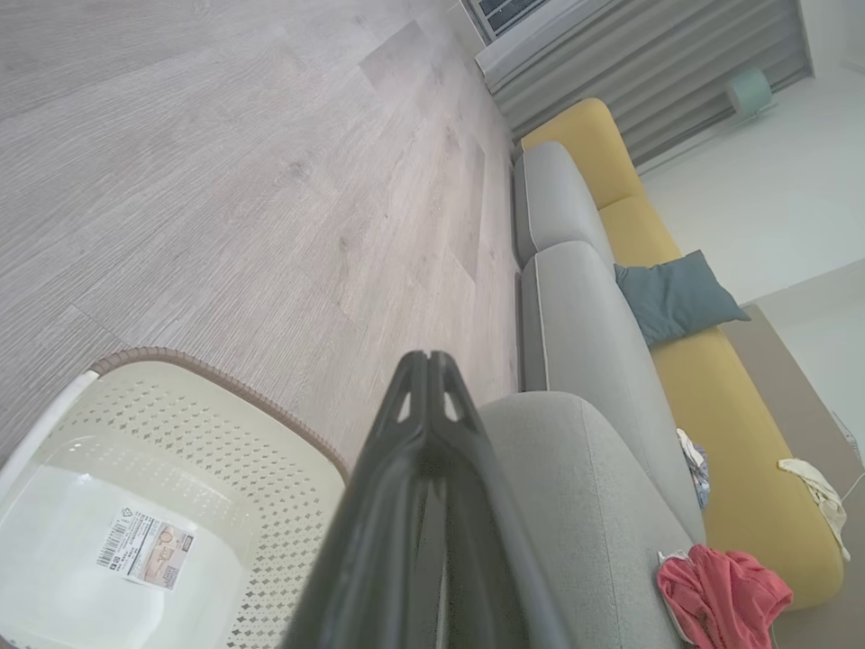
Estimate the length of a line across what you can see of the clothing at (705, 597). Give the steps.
True span ~ 13.4 cm
Endpoints: (660, 589), (780, 611)
Span in pixels = sqrt((780 - 660)**2 + (611 - 589)**2) = 122 px
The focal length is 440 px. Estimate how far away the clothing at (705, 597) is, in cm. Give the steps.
Distance from the camera = focal length * true span / span in pixels = 440 * 13.4 / 122 = 48.3 cm
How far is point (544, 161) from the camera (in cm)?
249.7
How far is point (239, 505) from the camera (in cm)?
50.2
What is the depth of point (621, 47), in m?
3.105
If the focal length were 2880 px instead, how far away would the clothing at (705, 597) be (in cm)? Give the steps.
Distance from the camera = focal length * true span / span in pixels = 2880 * 13.4 / 122 = 316.3 cm
